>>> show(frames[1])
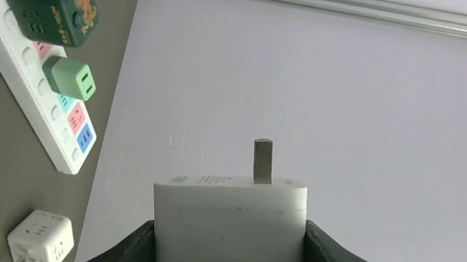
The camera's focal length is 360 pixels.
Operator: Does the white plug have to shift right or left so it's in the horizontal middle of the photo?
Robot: right
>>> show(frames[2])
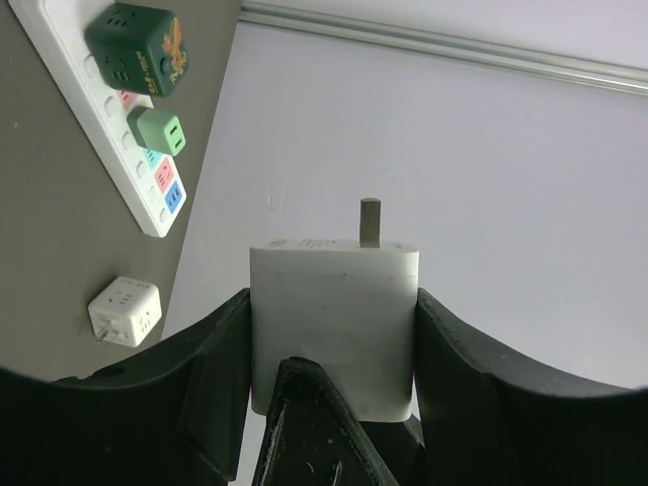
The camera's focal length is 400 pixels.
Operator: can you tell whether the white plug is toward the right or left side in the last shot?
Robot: left
